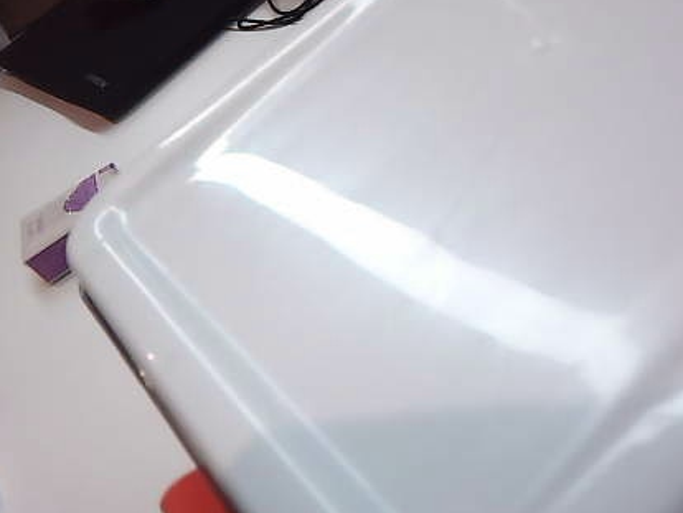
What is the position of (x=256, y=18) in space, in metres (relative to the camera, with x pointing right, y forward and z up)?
(-0.073, 0.644, 0.202)

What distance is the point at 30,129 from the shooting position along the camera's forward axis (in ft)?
2.347

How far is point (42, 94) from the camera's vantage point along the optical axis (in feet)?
2.537

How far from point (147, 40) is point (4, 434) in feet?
1.309

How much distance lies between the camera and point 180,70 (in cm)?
64.5

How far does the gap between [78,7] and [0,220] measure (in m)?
0.347

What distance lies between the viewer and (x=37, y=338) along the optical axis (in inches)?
17.56

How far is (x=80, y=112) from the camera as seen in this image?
2.251 feet

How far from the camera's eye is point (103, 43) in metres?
0.714

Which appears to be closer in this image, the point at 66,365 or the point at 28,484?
the point at 28,484

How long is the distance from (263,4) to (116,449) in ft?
1.467

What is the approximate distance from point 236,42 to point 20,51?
0.327 meters

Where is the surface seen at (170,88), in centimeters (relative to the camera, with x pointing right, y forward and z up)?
(-14.3, 62.9, 14.1)

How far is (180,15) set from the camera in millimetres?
674

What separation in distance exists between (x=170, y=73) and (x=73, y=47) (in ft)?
0.535

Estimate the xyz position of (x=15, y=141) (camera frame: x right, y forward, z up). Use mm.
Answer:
(-311, 710, 110)

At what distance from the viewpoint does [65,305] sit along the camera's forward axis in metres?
0.458

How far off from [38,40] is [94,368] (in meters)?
0.547

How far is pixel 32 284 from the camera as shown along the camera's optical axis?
49.6 centimetres
